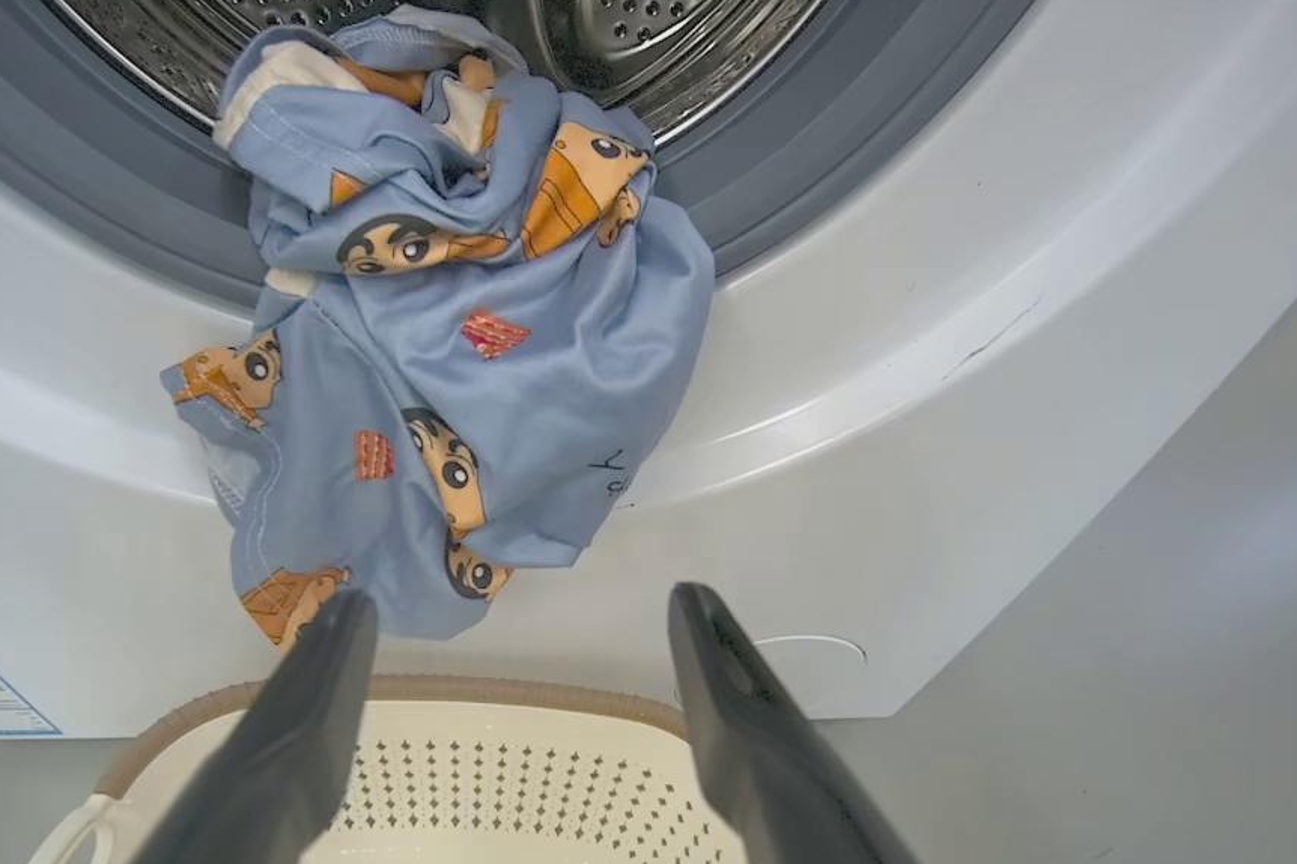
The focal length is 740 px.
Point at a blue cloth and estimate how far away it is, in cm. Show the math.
Pixel: (434, 411)
Edge pixels: (258, 306), (682, 395)
Size in the image = sqrt((682 - 258)**2 + (395 - 306)**2) = 433 px
Physical size ~ 12.6 cm
Depth = focal length * physical size / size in the image = 740 * 12.6 / 433 = 21.5 cm
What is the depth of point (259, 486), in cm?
24.5
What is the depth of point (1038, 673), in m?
0.52
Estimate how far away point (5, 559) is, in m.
0.29
